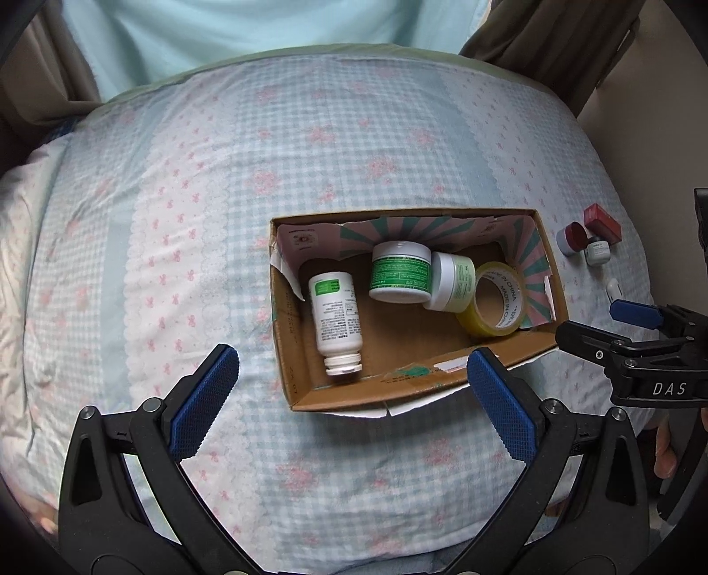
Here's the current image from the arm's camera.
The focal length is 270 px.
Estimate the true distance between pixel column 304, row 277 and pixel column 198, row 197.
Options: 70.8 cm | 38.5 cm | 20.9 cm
20.9 cm
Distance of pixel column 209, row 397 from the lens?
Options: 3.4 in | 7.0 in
3.4 in
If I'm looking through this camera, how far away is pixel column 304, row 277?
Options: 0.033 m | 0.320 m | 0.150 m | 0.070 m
0.320 m
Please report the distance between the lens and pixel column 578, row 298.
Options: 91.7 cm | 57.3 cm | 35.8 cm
35.8 cm
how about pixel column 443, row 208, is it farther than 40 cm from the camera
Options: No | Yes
No
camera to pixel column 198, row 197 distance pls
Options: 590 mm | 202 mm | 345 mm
345 mm
